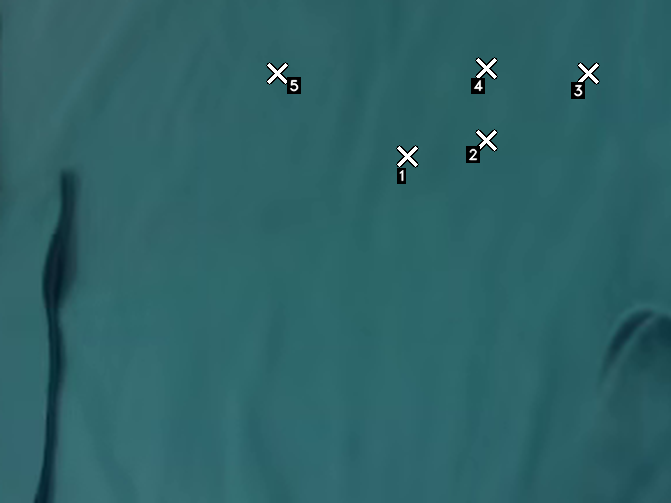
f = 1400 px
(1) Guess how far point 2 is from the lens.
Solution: It's 366mm away.
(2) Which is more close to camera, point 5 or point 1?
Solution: Point 1 is in front.
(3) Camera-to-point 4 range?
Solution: It's 375mm away.
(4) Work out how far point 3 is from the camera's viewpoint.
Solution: Somewhere near 347mm.
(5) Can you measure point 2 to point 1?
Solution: About 28mm, straight-line.
